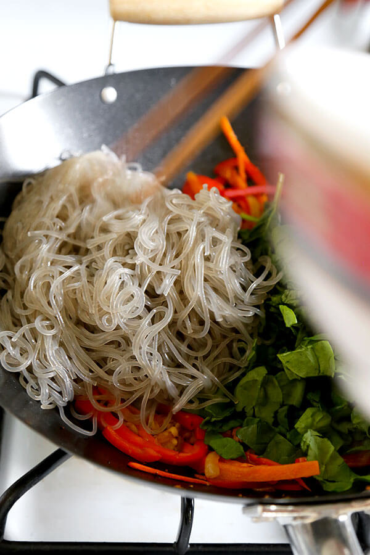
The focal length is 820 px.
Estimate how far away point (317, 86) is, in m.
0.703
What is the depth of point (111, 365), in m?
0.566
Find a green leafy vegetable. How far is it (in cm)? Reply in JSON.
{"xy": [309, 361], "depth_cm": 52.3}
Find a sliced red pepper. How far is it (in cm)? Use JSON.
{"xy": [148, 440], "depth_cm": 53.9}
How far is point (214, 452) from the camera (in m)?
0.530
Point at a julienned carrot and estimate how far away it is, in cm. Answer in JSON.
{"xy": [267, 471], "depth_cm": 50.2}
